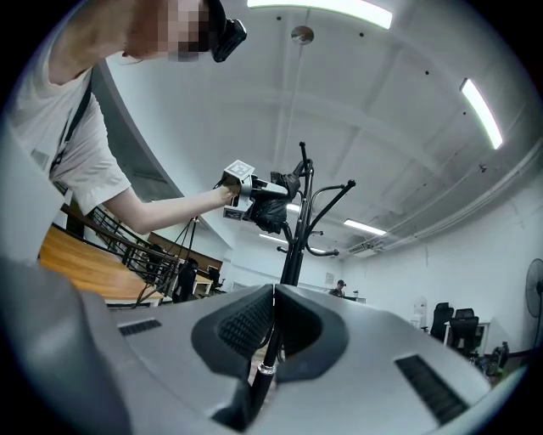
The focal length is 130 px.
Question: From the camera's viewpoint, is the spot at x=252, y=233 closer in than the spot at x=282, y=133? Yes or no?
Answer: no

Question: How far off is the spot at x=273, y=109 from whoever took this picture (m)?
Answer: The estimated depth of the spot at x=273, y=109 from the camera is 2.0 metres.

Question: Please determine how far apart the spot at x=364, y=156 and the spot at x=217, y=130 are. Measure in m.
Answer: A string stretched from the spot at x=364, y=156 to the spot at x=217, y=130 would measure 3.4 metres.

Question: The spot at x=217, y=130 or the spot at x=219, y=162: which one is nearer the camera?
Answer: Of the spot at x=217, y=130 and the spot at x=219, y=162, nearest the camera position is the spot at x=217, y=130.

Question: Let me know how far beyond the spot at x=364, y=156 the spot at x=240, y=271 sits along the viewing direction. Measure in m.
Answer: In this image, the spot at x=240, y=271 is behind the spot at x=364, y=156 by roughly 3.3 metres.

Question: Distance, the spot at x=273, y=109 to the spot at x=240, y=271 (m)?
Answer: The spot at x=273, y=109 and the spot at x=240, y=271 are 6.0 metres apart.

